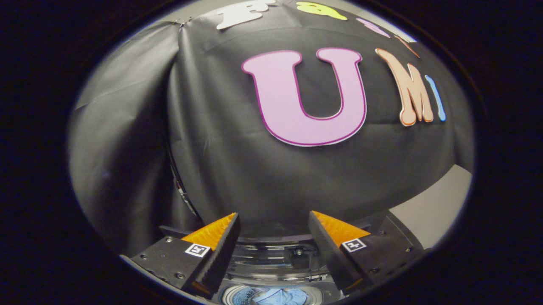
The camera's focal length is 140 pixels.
Say how far the surface at [354, 184] is from the small square marker seen at [197, 249]. Measure in cm.
Answer: Around 39.6 cm
Of the surface at [342, 218] and the small square marker seen at [197, 249], which sits deeper in the scene?
Answer: The surface at [342, 218]
please estimate depth for the surface at [203, 153]
Measure in cm.
Answer: Around 33.8 cm
Camera-to-surface at [319, 148] range in cm?
Answer: Around 32.6 cm
Depth of the surface at [365, 171] from the viewer in cm?
Answer: Around 32.8 cm
The surface at [274, 94] or the surface at [276, 168], farther from camera?
Answer: The surface at [276, 168]
